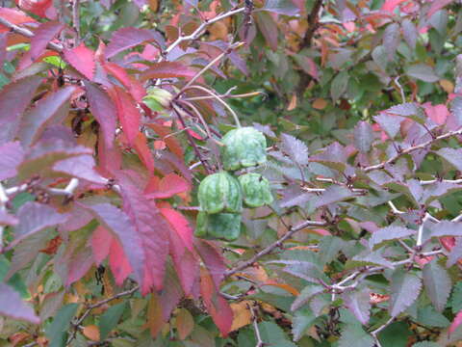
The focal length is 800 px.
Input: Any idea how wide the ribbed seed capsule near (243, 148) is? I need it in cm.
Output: approximately 2.3 centimetres
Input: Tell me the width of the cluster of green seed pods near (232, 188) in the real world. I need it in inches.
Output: approximately 1.3 inches
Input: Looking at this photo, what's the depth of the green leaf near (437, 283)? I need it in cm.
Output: approximately 41.4 centimetres
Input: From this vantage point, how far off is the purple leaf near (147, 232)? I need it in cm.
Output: approximately 34.9 centimetres
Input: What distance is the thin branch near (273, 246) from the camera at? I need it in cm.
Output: approximately 47.1 centimetres
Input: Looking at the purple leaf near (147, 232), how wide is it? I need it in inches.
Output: approximately 0.8 inches
